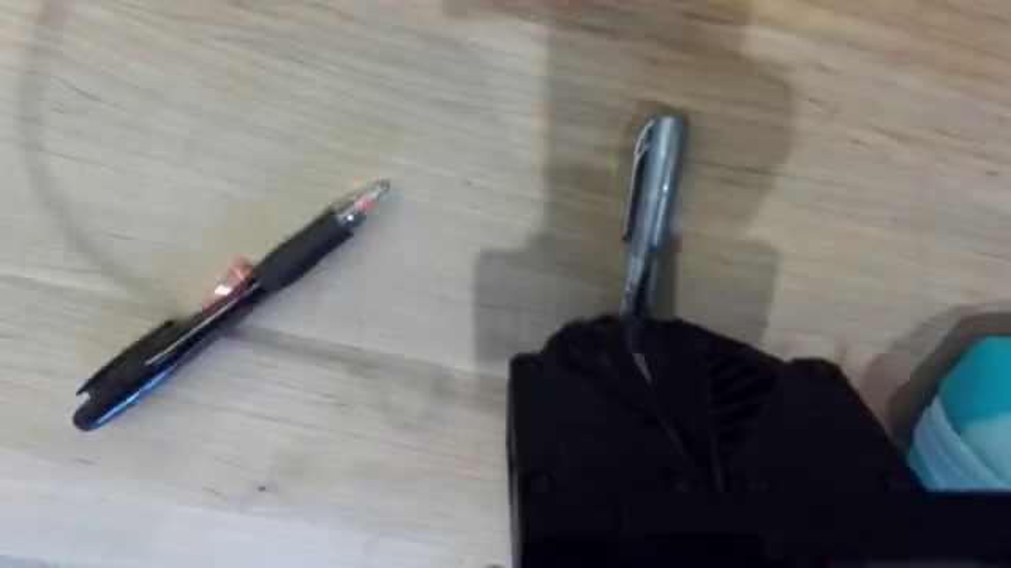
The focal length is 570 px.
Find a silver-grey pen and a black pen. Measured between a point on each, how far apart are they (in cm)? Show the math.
Silver-grey pen: pixel (651, 188), depth ~ 17.8 cm
Black pen: pixel (221, 300), depth ~ 19.0 cm
Gap across the image ~ 14.3 cm
Depth gap = 19.0 - 17.8 = 1.2 cm
Total distance = sqrt(gap across the image**2 + depth gap**2) = sqrt(14.3**2 + 1.2**2) = 14.4 cm
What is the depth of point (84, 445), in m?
0.221
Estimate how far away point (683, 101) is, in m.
0.176
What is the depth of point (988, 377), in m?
0.198
